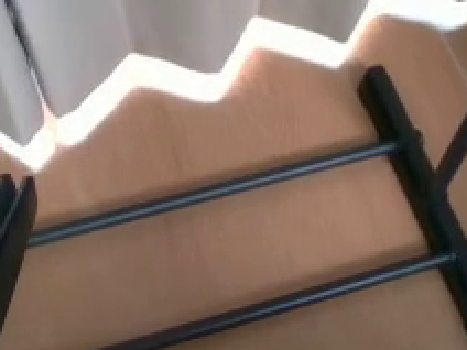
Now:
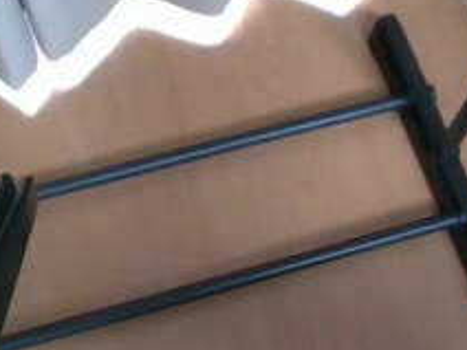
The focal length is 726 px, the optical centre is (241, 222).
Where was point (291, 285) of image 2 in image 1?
[288, 323]
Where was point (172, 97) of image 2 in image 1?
[171, 146]
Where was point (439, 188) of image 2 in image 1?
[428, 227]
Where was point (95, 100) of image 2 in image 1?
[99, 153]
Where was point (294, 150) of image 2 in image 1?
[288, 195]
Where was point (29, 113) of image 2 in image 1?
[35, 167]
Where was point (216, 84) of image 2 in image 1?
[213, 133]
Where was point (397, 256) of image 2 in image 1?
[390, 294]
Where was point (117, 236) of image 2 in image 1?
[118, 279]
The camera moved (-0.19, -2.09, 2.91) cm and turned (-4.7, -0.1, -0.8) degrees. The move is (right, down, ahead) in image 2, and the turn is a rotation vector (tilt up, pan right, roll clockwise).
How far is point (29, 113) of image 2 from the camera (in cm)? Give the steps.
In image 1: (35, 167)
Lens distortion: small
With the camera's turn undone = (35, 167) rotated by (4.7, 0.1, 0.8) degrees = (36, 104)
Parallax in y = 104 - 113 = -9 px, too small to triangulate
Depth by eye ≈ 89.1 cm
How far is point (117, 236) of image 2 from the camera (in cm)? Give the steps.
In image 1: (118, 279)
Lens distortion: small
With the camera's turn undone = (118, 279) rotated by (4.7, 0.1, 0.8) degrees = (119, 218)
Parallax in y = 218 - 236 = -18 px
Pixels from centre = 218 - 222 = -4 px
Depth = (focal length * move down - pixels from centre * move ahead) / parallax = (726 * (-2.09) - (-4) * 2.91) / (-18) = (-1517.34 - (-11.64)) / (-18) = -1505.7 / (-18) = 83.7 cm
